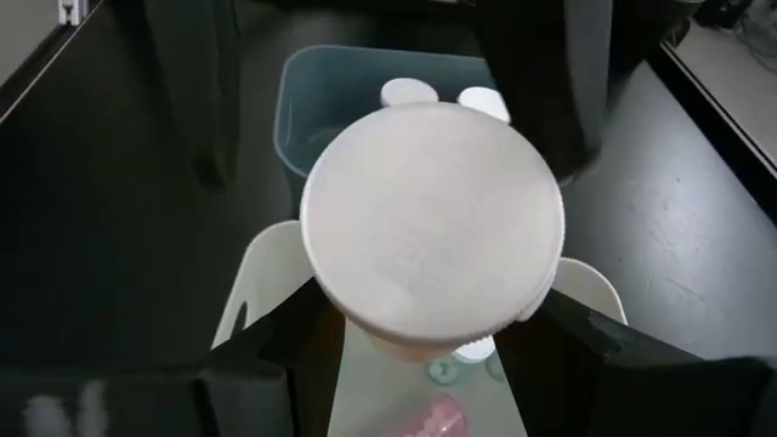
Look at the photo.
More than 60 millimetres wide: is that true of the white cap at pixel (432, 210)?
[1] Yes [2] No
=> 2
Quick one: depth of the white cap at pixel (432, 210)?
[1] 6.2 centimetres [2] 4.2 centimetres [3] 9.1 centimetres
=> 1
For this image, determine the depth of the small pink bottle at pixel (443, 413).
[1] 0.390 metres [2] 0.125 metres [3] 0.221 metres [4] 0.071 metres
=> 3
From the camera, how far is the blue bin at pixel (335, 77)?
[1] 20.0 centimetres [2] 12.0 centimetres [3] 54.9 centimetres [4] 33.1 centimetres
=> 4
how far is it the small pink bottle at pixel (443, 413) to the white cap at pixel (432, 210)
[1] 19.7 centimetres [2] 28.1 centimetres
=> 1
